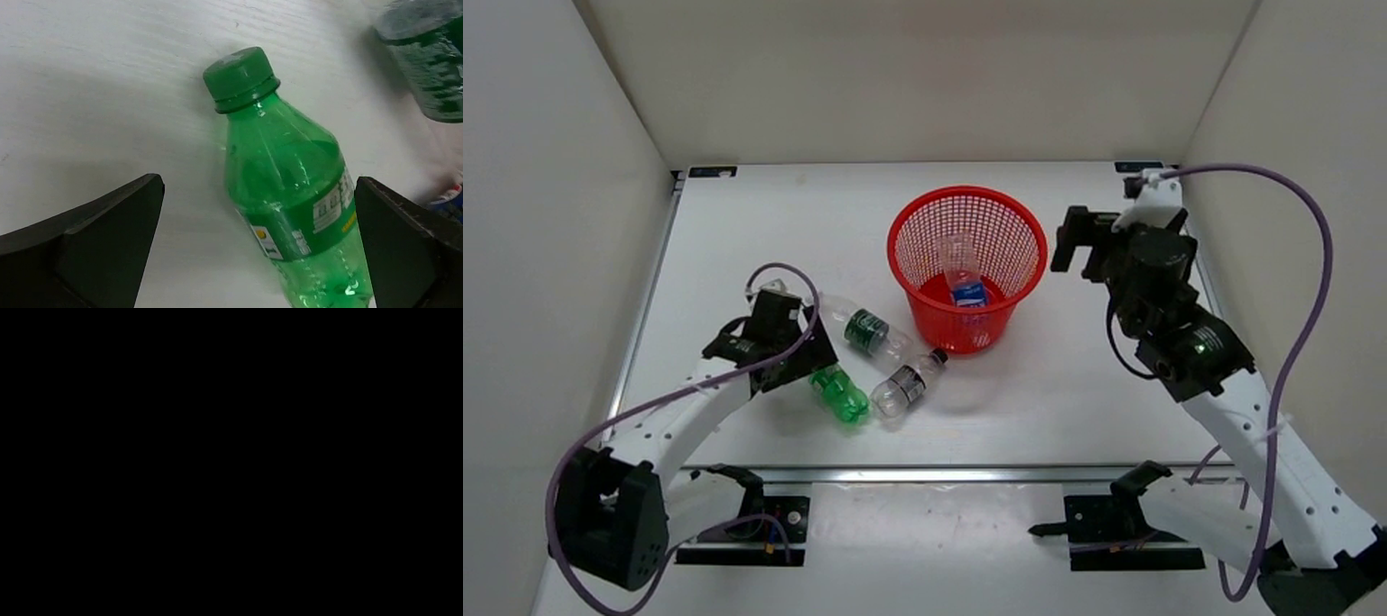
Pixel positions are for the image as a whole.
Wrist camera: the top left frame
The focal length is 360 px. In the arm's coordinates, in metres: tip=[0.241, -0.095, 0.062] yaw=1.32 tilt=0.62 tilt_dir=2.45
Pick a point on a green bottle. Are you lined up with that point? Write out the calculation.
Green bottle: at (290, 196)
Spot straight below the gripper: (254, 179)
Error right in the picture ≈ 0.014 m
Error up in the picture ≈ -0.007 m
Picture right, in the arm's axes = (cos(yaw), sin(yaw)) = (cos(1.32), sin(1.32)) = (0.248, 0.969)
Picture up, in the arm's axes = (-sin(yaw), cos(yaw)) = (-0.969, 0.248)
Move = error right × picture right + error up × picture up = 0.014 × (0.248, 0.969) + (-0.007) × (-0.969, 0.248) = (0.010, 0.012) m
Target = tip + move = (0.241, -0.095) + (0.010, 0.012) = (0.251, -0.083) m
Length of the move = √(0.010² + 0.012²) = 0.016 m
Lined up (within 0.02 m)? 0.016 < 0.02, so yes
